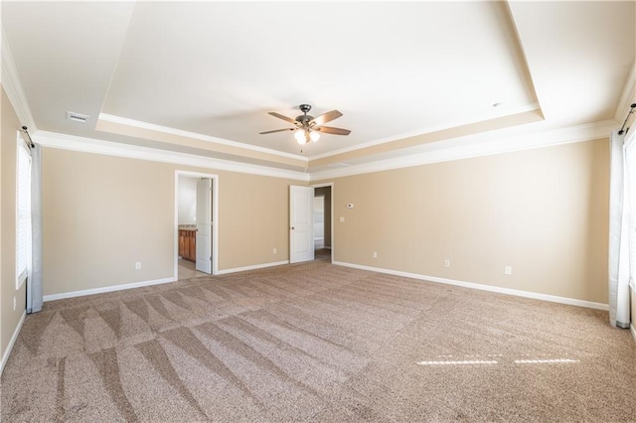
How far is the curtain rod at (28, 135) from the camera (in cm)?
333.2
